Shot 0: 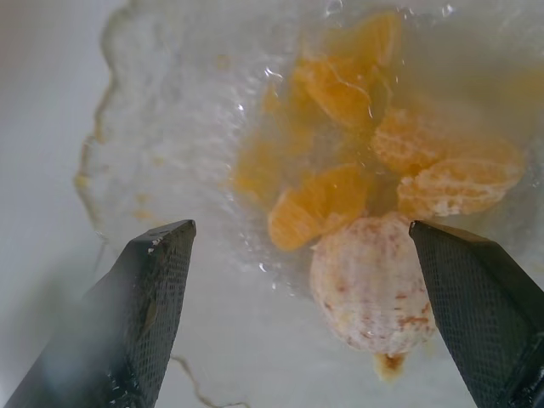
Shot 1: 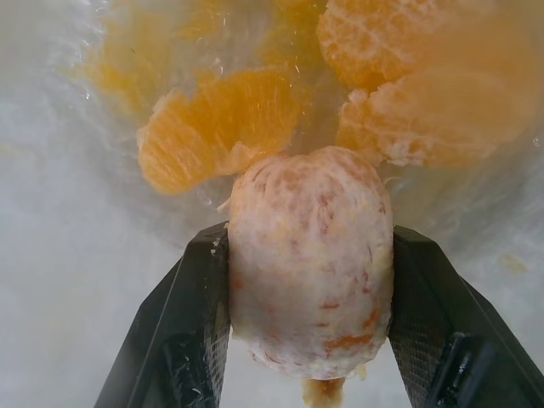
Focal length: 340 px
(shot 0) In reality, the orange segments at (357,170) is 25 millimeters wide.
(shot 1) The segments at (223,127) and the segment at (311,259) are 38 millimeters apart.
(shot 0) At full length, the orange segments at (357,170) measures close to 47 millimeters.
